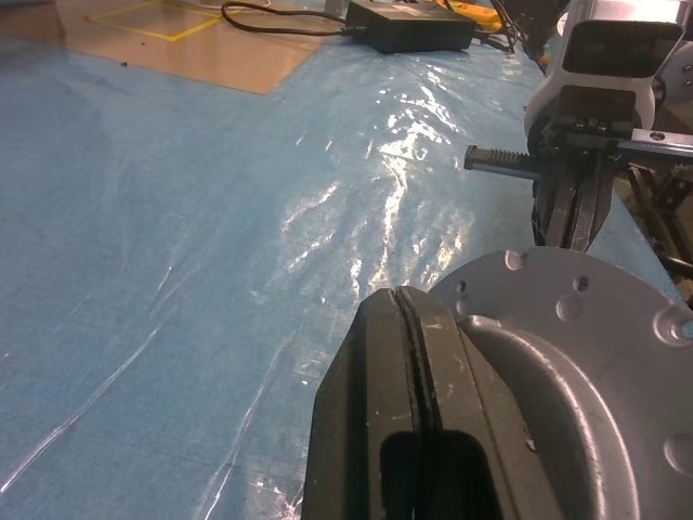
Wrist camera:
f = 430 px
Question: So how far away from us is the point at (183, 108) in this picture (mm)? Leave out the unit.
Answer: 373

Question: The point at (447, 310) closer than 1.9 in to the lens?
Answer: No

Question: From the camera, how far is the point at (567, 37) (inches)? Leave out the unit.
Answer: 7.8

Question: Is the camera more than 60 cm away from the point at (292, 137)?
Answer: No

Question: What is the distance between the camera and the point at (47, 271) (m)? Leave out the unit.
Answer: 0.209

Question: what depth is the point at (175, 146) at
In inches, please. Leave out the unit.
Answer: 12.6

